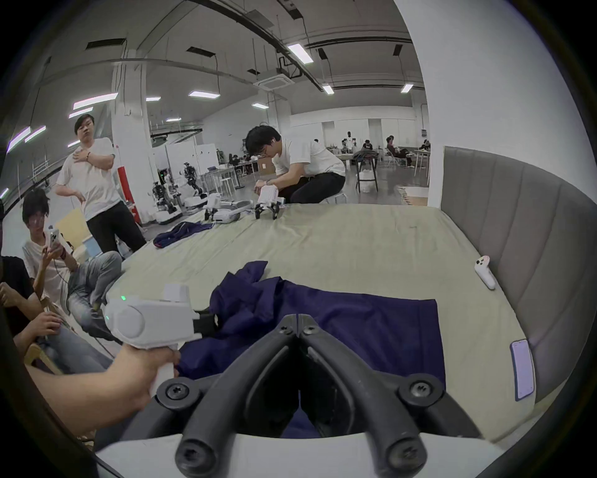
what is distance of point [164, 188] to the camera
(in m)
approx. 3.118 meters
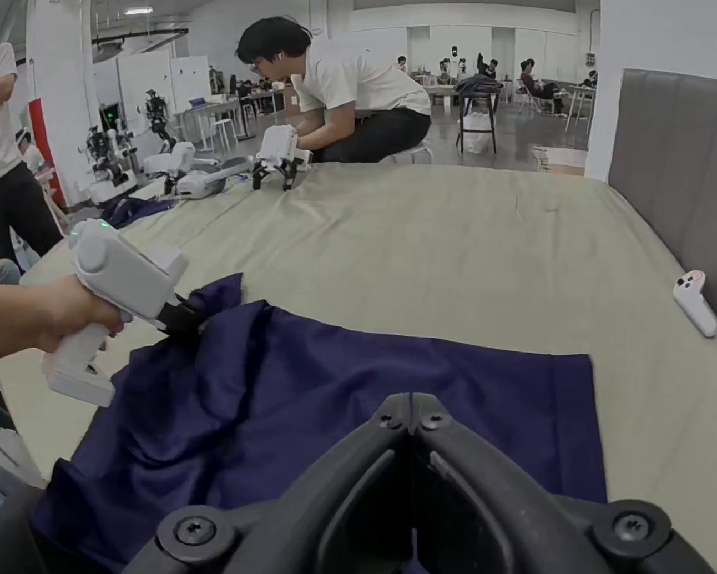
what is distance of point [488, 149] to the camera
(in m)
approx. 2.756 meters
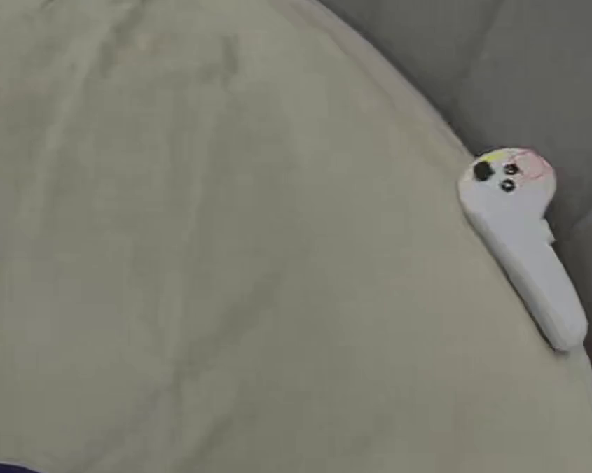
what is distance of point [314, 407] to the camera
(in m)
approx. 0.122 meters
